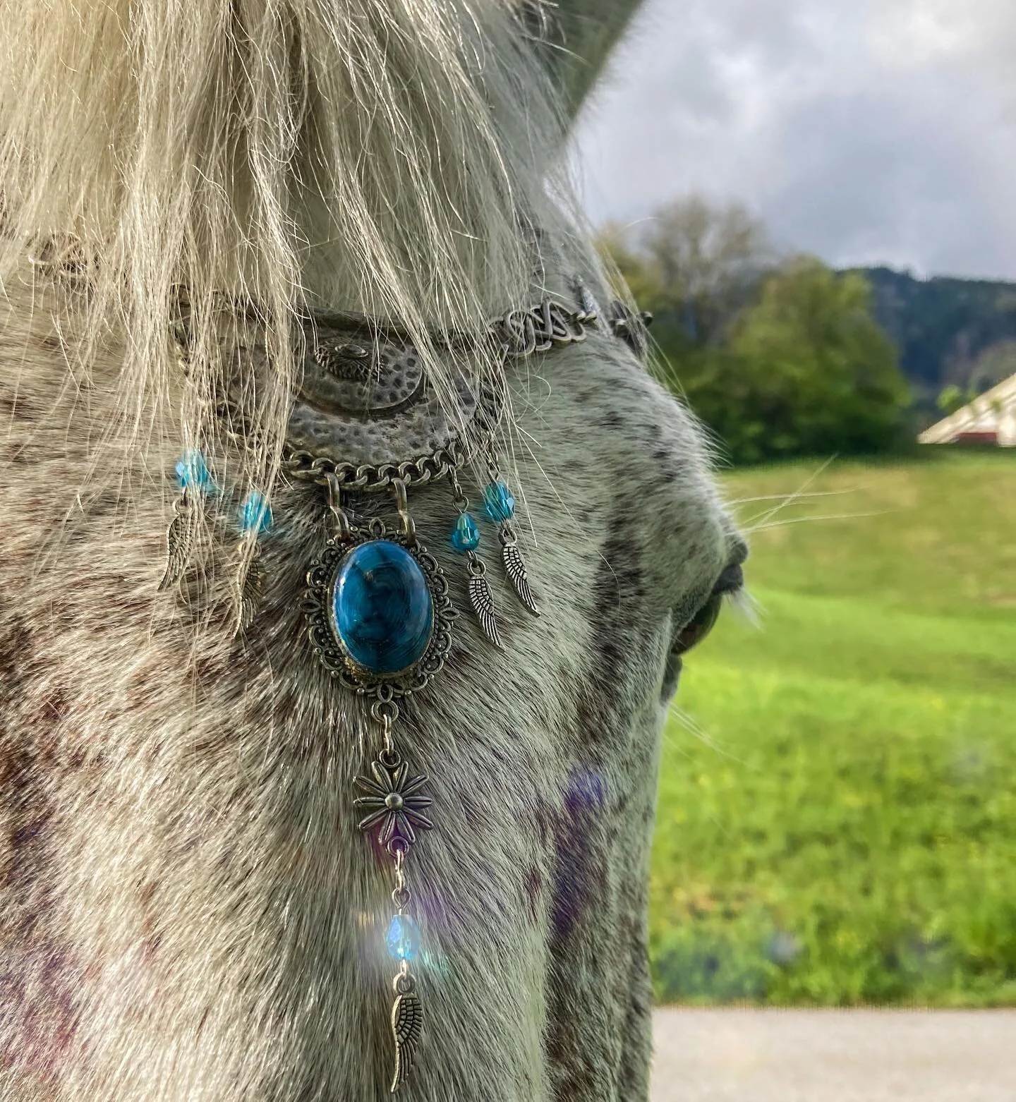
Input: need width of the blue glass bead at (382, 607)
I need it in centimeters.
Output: 2
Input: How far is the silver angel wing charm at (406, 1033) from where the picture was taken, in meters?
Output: 0.25
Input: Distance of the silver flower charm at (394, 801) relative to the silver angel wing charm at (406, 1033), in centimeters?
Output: 4
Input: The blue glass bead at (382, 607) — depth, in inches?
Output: 10
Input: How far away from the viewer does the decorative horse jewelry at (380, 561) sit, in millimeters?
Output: 271
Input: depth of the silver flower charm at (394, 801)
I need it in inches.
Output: 10
